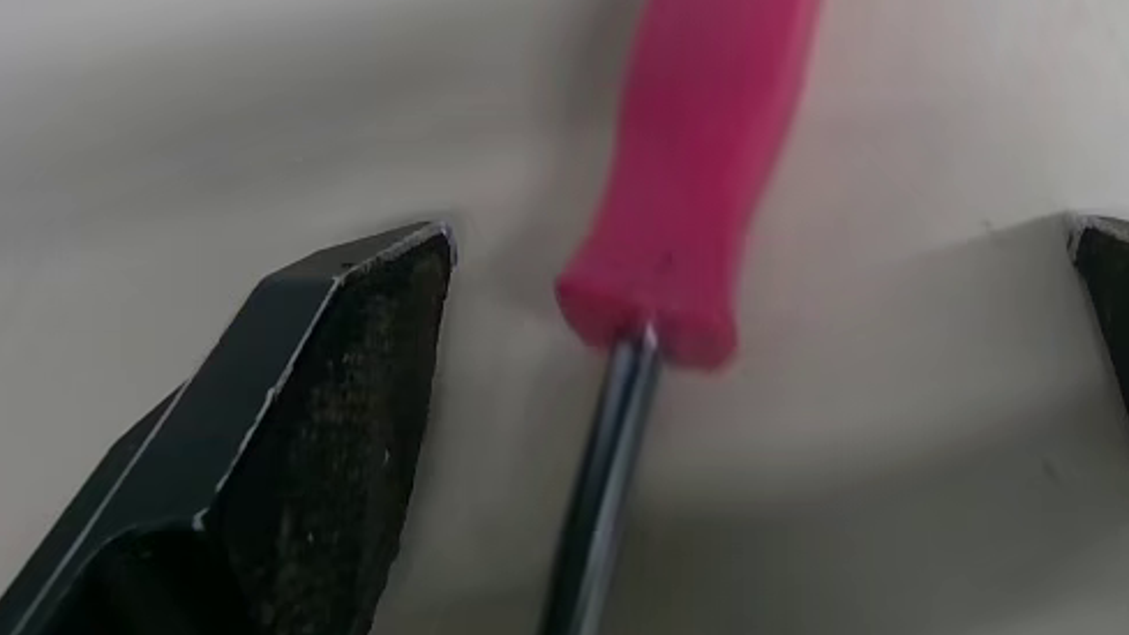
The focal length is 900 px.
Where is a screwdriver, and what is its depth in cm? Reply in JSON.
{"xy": [714, 77], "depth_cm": 9.5}
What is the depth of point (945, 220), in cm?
10.3
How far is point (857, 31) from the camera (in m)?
0.11
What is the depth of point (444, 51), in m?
0.11
